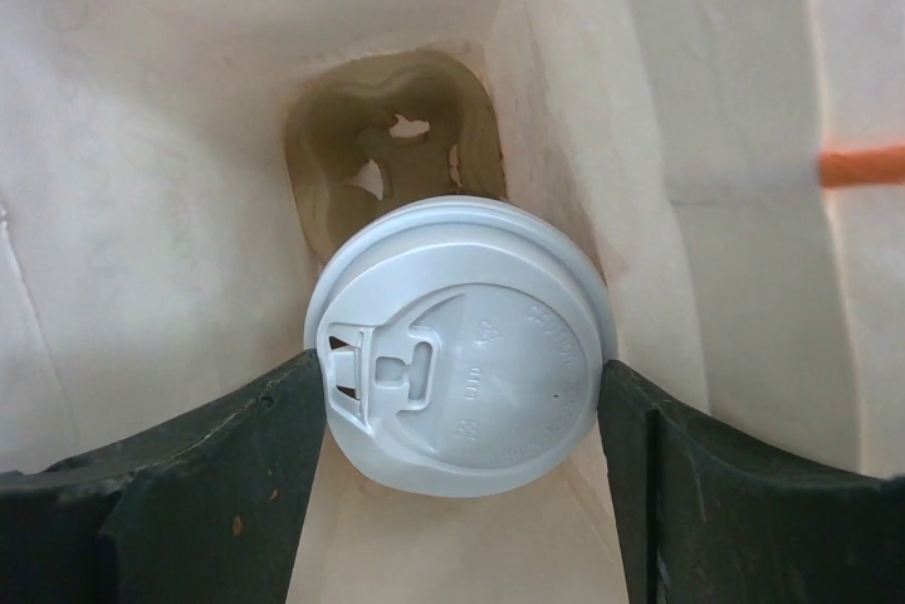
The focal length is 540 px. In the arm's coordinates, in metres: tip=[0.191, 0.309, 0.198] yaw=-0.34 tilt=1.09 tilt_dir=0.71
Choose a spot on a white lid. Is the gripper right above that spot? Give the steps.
White lid: at (460, 327)
Going straight down, the gripper lands at: (462, 364)
Offset right in the picture ≈ -0.010 m
Offset up in the picture ≈ 0.010 m
Picture right, in the arm's axes = (cos(yaw), sin(yaw)) = (cos(-0.34), sin(-0.34)) = (0.943, -0.333)
Picture up, in the arm's axes = (-sin(yaw), cos(yaw)) = (0.333, 0.943)
Move = offset right × picture right + offset up × picture up = -0.010 × (0.943, -0.333) + 0.010 × (0.333, 0.943) = (-0.006, 0.013) m
Target = tip + move = (0.191, 0.309) + (-0.006, 0.013) = (0.185, 0.322) m
Distance to move = √((-0.006)² + 0.013²) = 0.014 m
Lined up (within 0.02 m)? 0.014 < 0.02, so yes
